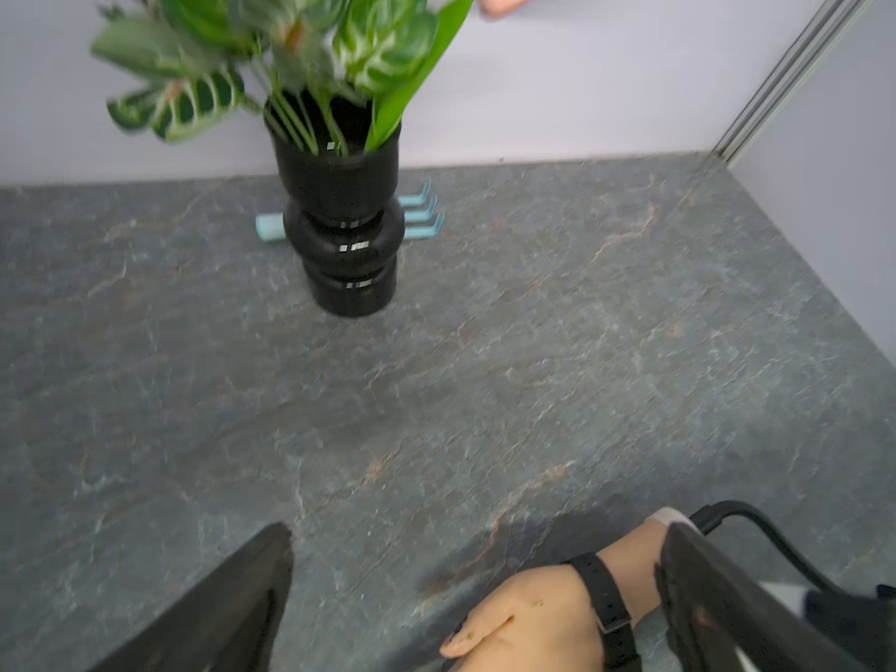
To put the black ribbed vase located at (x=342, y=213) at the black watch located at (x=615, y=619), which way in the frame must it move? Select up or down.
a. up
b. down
b
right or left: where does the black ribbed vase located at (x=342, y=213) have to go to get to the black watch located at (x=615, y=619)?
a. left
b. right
b
